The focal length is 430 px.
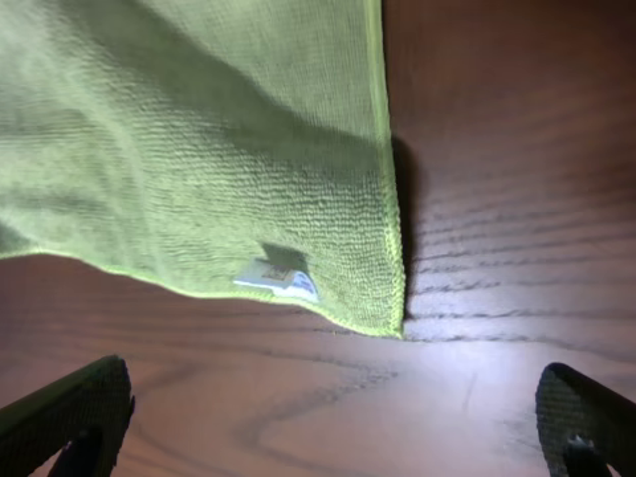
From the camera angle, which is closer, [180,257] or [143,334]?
[180,257]

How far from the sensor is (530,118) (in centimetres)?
11.8

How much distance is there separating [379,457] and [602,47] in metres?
0.174

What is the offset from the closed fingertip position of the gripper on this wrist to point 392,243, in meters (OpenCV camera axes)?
(0.023, -0.033, 0.050)

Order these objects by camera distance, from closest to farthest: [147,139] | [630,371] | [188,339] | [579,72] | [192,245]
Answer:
[579,72]
[630,371]
[147,139]
[192,245]
[188,339]

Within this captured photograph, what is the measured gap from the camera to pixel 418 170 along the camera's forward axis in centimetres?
13.7

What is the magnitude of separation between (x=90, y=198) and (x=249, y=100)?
10.3cm

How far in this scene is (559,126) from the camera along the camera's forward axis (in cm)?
11.6

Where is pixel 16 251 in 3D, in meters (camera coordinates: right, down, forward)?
(-0.173, 0.007, 0.250)

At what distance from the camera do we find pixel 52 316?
10.66 inches

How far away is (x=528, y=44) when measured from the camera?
0.112 m

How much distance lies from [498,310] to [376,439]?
8.5 centimetres

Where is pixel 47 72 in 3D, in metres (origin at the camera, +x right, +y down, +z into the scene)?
(-0.116, -0.071, 0.186)

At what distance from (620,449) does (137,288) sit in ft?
0.689

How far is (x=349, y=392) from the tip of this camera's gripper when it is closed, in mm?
95

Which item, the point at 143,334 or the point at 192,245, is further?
the point at 143,334

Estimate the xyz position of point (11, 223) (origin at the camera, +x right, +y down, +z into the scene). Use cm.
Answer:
(-16.8, -0.8, 23.8)

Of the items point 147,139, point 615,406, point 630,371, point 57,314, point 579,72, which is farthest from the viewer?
point 57,314

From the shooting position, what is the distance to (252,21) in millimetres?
144

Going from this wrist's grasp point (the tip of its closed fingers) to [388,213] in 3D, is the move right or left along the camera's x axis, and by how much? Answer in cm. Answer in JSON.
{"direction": "right", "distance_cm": 2.1}

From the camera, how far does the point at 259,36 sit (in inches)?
5.72

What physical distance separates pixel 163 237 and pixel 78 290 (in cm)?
9.1

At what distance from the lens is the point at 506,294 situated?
0.455ft

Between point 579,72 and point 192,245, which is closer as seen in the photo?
point 579,72

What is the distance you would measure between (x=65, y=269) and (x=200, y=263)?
106 millimetres

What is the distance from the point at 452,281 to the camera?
146mm

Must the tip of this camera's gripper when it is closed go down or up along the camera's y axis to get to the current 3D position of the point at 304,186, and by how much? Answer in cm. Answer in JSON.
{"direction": "up", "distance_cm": 5.3}
